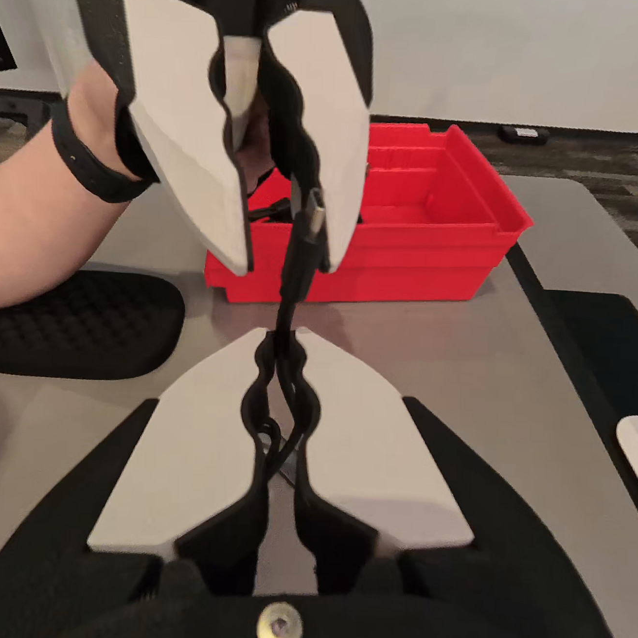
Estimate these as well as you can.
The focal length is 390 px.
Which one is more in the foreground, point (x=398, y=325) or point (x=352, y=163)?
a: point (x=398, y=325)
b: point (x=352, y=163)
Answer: b: point (x=352, y=163)
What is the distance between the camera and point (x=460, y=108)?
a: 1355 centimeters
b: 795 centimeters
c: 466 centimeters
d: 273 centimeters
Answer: d: 273 centimeters
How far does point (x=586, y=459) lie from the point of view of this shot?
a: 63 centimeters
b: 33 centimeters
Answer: b: 33 centimeters
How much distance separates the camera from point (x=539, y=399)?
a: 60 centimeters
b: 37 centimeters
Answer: b: 37 centimeters
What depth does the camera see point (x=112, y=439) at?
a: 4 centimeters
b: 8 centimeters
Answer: b: 8 centimeters
